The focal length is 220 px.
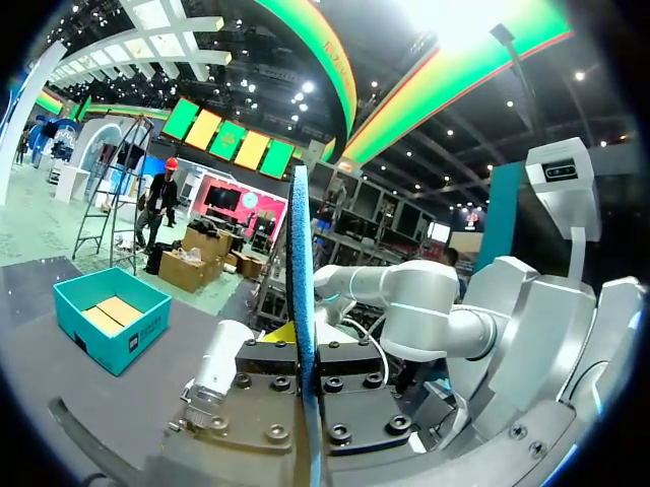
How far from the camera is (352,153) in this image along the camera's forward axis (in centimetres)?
603.8

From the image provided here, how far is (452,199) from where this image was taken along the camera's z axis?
6.793m

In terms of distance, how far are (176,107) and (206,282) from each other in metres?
6.931

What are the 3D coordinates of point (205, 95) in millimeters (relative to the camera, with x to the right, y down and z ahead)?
(-3926, -5166, 5499)

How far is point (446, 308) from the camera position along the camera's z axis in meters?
0.303

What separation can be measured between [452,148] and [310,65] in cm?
452.7

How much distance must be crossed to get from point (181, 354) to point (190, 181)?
721.6cm

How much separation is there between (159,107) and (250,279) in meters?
7.919

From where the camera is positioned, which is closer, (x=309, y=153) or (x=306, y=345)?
(x=306, y=345)

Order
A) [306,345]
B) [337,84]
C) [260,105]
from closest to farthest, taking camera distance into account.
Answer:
[306,345]
[337,84]
[260,105]

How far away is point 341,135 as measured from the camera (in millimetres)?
5331

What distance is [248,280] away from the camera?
161.97 inches

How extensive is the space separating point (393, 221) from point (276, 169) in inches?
204.71

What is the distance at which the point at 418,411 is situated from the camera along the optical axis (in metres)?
0.832

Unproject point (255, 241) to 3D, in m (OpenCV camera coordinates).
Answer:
(-1.851, -0.018, 6.267)

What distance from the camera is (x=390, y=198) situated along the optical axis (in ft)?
8.009

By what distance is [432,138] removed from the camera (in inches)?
197.35

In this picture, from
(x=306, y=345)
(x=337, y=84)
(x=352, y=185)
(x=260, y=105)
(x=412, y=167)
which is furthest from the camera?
(x=412, y=167)

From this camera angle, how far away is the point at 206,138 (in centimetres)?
606.0

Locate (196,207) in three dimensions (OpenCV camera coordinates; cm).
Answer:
(-395.8, -115.1, 620.7)

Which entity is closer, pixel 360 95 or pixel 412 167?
pixel 360 95

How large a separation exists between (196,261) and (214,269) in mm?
642

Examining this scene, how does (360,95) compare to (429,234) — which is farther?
(360,95)
